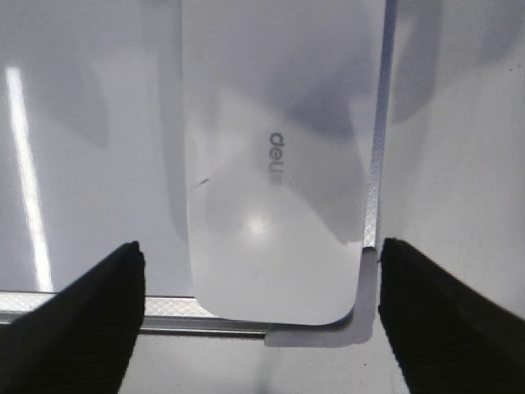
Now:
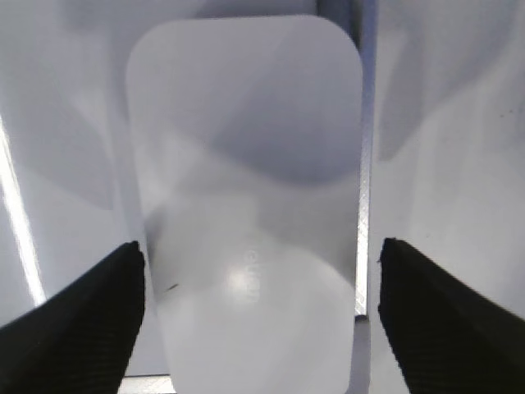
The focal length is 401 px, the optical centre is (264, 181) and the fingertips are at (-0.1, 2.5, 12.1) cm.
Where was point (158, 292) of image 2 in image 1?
[190, 187]
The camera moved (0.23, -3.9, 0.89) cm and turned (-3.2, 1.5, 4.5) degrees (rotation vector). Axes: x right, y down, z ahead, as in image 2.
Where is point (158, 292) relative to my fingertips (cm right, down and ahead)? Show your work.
In image 1: (190, 187)
Lens distortion: small
Without the rotation = (190, 187) rotated by (3.2, -1.5, -4.5) degrees = (179, 171)
Disparity in y = 171 - 292 = -121 px
Pixels from centre = 171 - 181 = -10 px
Depth = (focal length × move down - pixels from centre × move ahead) / disparity = (401 × (-3.9) - (-10) × 0.89) / (-121) = (-1563.9 - (-8.9)) / (-121) = -1555 / (-121) = 12.9 cm
Right of the camera = (x - centre x) × depth / focal length = (158 - 264) × 12.9 / 401 = -3.4 cm
Down from the camera = (y - centre y) × depth / focal length = (292 - 181) × 12.9 / 401 = 3.6 cm
From the fingertips = (right, down, depth) - fingertips = (-3.4, 3.6, 12.9) - (-0.1, 2.5, 12.1) = (-3.3, 1.1, 0.8) cm
Between the fingers? maybe
